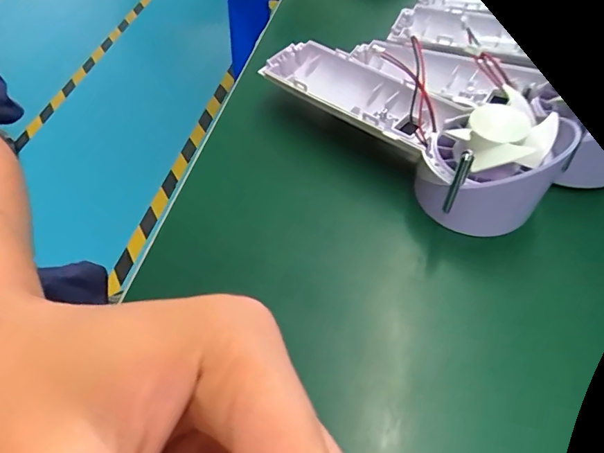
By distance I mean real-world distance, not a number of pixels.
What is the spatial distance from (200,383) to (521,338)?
369 mm

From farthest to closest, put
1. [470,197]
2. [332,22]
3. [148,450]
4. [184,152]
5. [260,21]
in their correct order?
[184,152] > [260,21] > [332,22] > [470,197] > [148,450]

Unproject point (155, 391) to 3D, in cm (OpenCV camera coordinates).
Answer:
(-3.2, 3.6, 9.3)

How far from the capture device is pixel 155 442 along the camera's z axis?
9.3cm

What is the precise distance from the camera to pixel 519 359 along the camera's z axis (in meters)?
0.403

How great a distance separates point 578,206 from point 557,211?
1.1 cm

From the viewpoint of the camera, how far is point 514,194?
0.197 meters

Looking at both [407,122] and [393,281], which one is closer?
[407,122]

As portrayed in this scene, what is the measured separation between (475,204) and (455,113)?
0.191 ft

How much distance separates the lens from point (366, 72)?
0.872 feet

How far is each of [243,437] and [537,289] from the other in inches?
12.60

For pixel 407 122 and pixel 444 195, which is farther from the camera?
pixel 407 122

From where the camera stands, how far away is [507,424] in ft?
1.443

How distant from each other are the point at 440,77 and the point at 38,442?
0.956 feet

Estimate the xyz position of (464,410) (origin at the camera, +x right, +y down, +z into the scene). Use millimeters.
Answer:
(172, 194, 455)

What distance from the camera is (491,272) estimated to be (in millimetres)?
340

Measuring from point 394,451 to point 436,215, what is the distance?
383 mm

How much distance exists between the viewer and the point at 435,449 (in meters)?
0.479

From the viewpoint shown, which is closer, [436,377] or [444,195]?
[444,195]

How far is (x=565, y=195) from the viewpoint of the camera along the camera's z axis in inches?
9.51

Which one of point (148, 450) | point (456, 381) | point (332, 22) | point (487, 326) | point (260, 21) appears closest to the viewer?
point (148, 450)

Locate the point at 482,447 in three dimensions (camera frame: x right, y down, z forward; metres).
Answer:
(0.192, 0.235, 0.457)

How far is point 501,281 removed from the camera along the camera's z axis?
34.7cm
